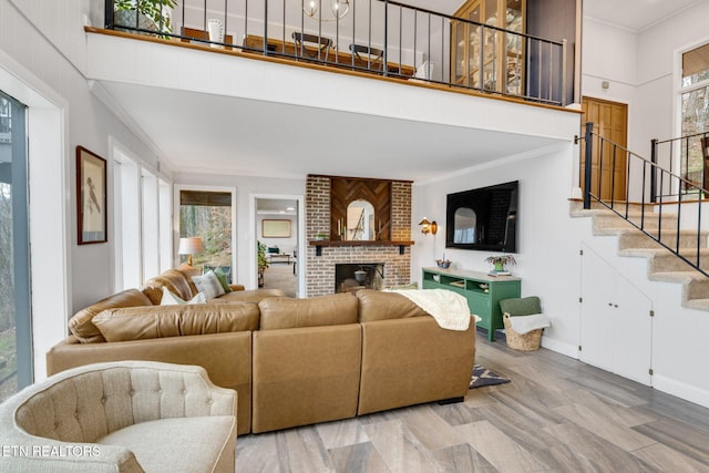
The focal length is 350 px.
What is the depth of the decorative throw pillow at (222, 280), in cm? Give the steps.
Endpoints: (217, 267), (230, 291)
Real span ≈ 38.5 cm
Span in pixels = √((230 − 217)² + (291 − 267)²) = 27 px
Distance from the camera = focal length × real span / span in pixels = 350 × 38.5 / 27 = 499.1 cm
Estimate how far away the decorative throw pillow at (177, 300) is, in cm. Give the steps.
Endpoints: (160, 300), (207, 299)
Real span ≈ 34.6 cm
Span in pixels = √((207 − 160)² + (300 − 299)²) = 47 px
Distance from the camera = focal length × real span / span in pixels = 350 × 34.6 / 47 = 257.7 cm
